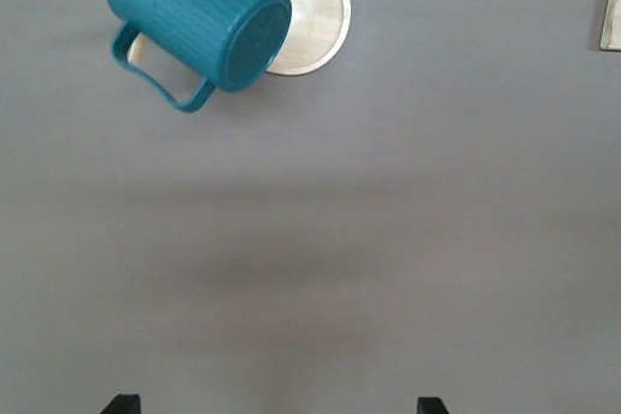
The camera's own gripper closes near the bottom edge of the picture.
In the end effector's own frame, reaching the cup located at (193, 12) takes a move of 60 mm left, 180 mm up and 128 mm forward.
